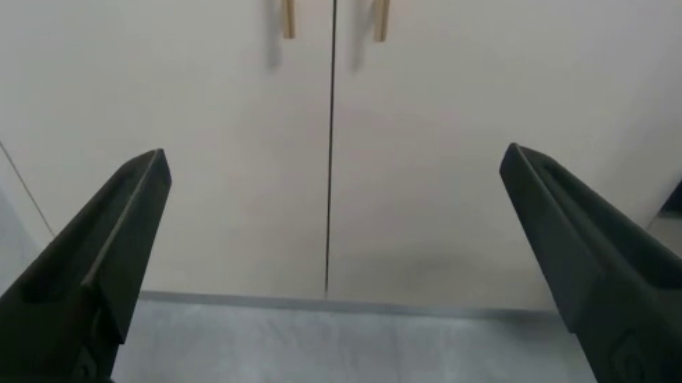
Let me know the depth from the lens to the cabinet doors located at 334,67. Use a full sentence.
The depth of the cabinet doors located at 334,67 is 42.5 cm.

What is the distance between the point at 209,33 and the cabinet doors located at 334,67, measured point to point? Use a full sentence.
The point at 209,33 and the cabinet doors located at 334,67 are 11.8 cm apart.

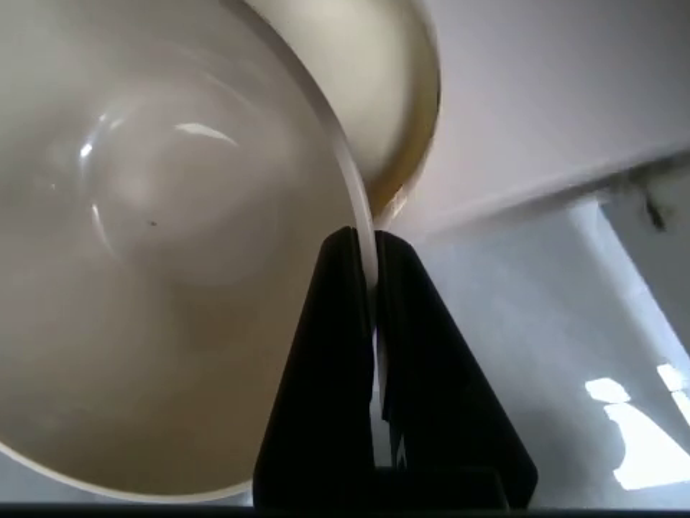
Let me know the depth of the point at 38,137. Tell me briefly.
The depth of the point at 38,137 is 16.4 cm.

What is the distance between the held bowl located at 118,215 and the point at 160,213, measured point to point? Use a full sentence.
The held bowl located at 118,215 and the point at 160,213 are 1.7 cm apart.

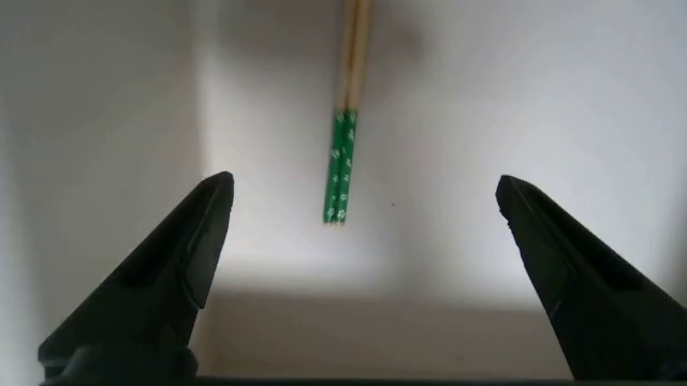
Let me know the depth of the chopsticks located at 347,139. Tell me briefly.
The depth of the chopsticks located at 347,139 is 22.5 cm.

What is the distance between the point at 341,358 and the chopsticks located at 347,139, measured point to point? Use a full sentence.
The point at 341,358 and the chopsticks located at 347,139 are 16.7 cm apart.

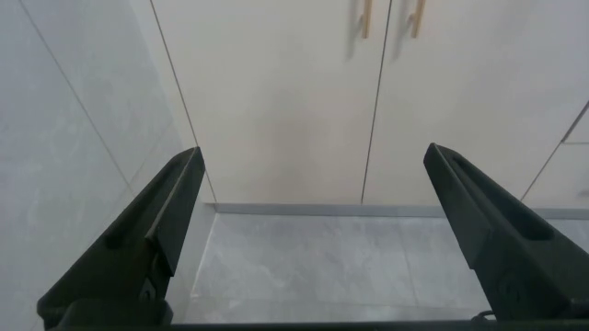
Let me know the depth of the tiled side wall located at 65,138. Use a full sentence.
The depth of the tiled side wall located at 65,138 is 36.6 cm.

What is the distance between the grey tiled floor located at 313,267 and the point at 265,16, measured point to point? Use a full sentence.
The grey tiled floor located at 313,267 and the point at 265,16 are 61.0 cm apart.

